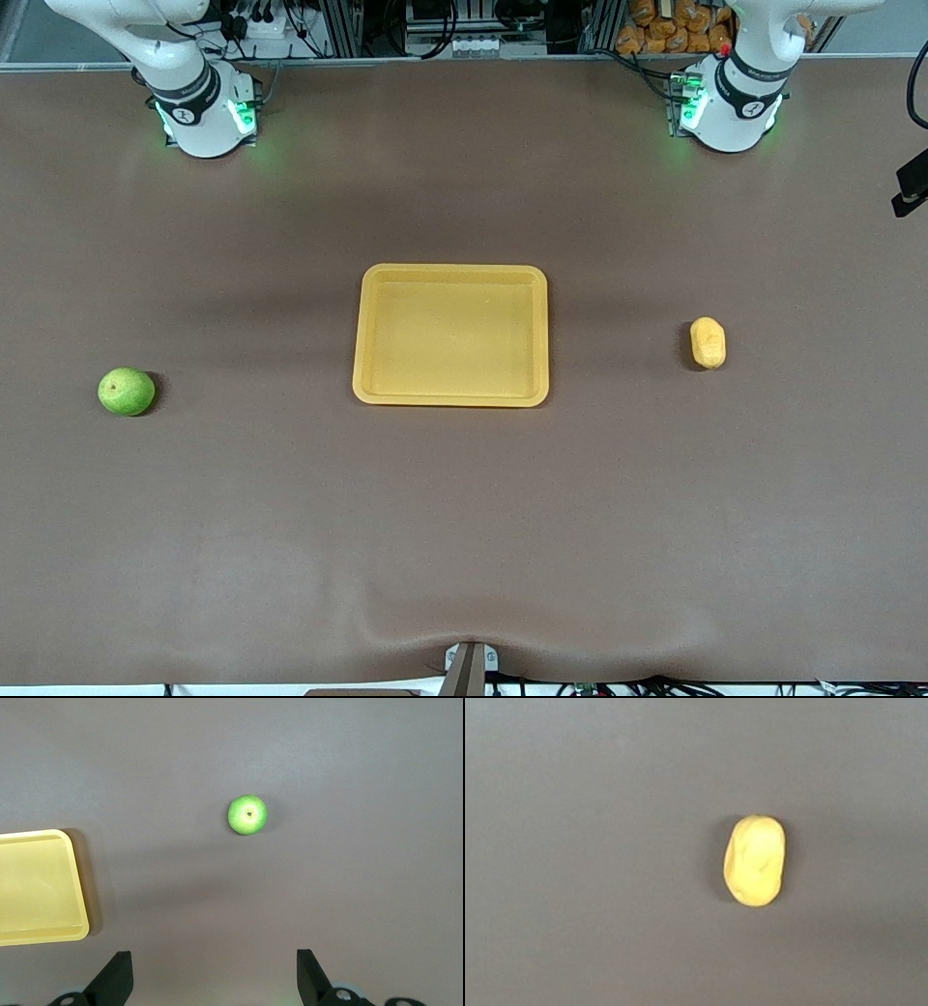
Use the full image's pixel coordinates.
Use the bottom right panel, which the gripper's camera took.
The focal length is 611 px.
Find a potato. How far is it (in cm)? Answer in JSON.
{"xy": [754, 860], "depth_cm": 56.3}
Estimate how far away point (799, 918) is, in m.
0.63
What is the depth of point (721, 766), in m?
0.60
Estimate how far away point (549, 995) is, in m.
0.65
